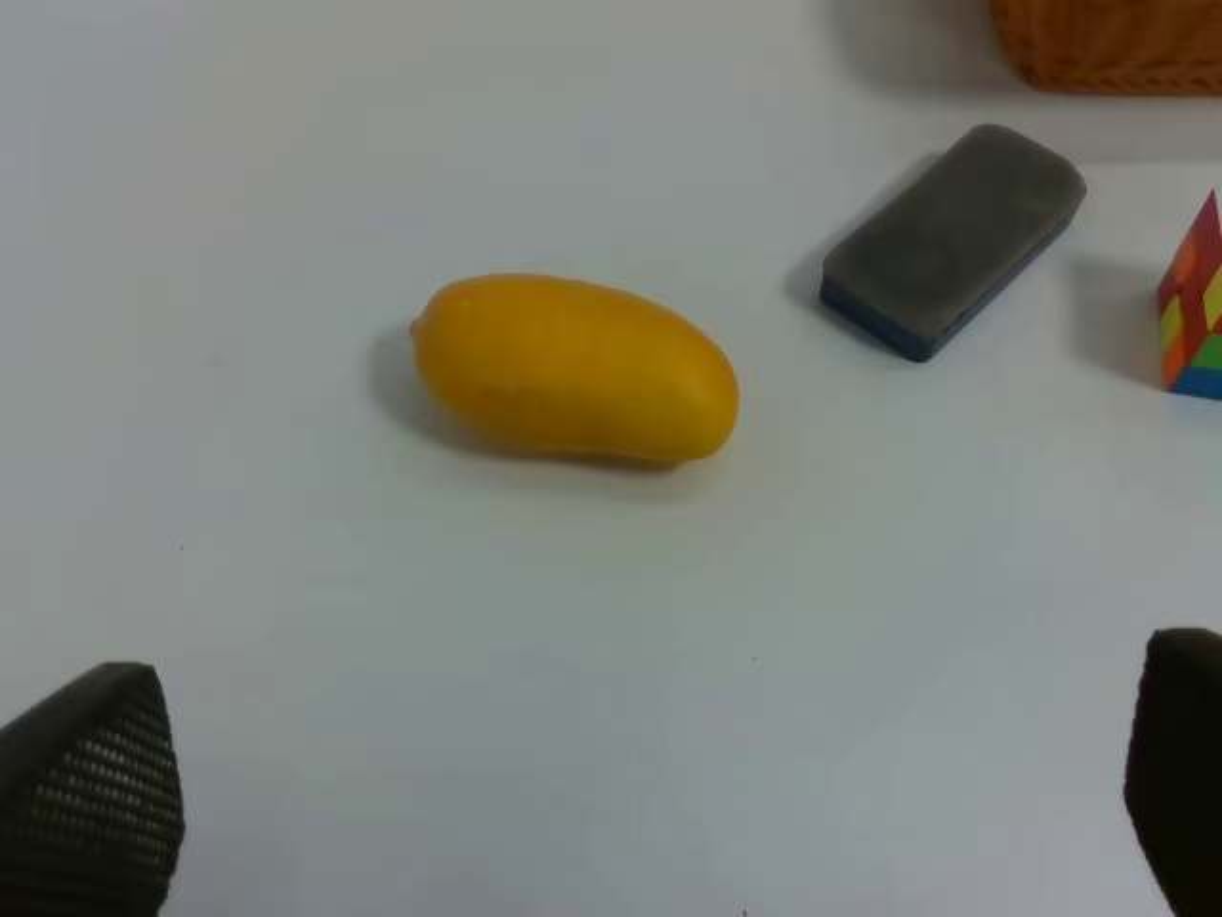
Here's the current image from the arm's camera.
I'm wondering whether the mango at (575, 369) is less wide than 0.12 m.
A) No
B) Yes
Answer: B
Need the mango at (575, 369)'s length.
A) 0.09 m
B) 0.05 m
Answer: A
